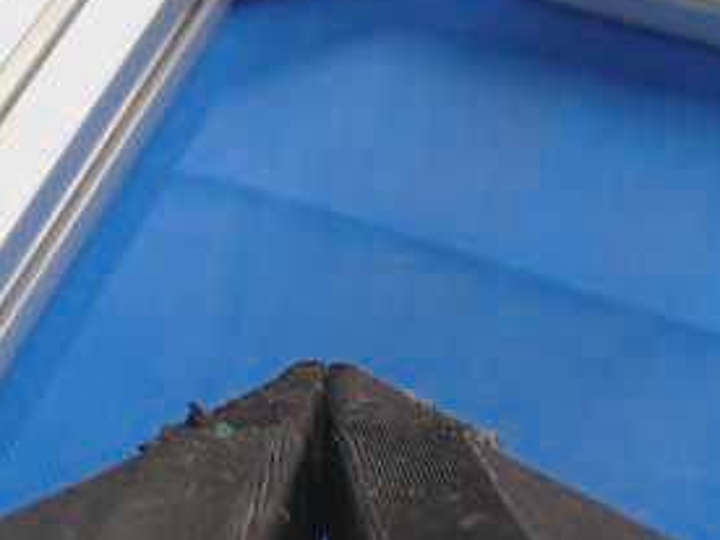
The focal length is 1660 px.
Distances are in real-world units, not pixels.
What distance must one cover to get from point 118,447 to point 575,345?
0.082 metres

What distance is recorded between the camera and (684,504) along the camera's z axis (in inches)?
10.71

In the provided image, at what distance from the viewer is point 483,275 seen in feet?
0.993

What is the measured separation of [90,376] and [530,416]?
7.5cm

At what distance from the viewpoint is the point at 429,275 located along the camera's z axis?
30.1 centimetres

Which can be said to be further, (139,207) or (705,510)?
(139,207)

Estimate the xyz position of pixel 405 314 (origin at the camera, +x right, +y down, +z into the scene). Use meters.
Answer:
(0.008, 0.008, 0.294)

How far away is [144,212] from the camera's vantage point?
1.003 ft

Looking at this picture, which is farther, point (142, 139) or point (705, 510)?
point (142, 139)

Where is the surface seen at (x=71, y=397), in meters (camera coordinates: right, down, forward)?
(-0.048, 0.021, 0.276)

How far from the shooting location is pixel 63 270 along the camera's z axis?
0.293m

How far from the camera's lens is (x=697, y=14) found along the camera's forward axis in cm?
34.5

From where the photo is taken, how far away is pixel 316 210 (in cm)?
31.0

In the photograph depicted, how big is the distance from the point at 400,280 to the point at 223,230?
0.111 ft

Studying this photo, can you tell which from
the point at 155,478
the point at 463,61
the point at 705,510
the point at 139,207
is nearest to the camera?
the point at 155,478

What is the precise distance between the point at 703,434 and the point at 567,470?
26 mm

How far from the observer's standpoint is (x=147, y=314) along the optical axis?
0.949 ft

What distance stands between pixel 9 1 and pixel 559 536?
240 mm

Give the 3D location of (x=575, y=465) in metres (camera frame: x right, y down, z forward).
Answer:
(0.036, 0.032, 0.275)

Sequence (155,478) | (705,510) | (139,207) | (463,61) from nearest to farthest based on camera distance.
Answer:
(155,478), (705,510), (139,207), (463,61)

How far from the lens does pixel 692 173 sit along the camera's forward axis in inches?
12.79

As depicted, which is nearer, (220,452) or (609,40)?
(220,452)

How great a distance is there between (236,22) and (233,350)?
0.288 ft
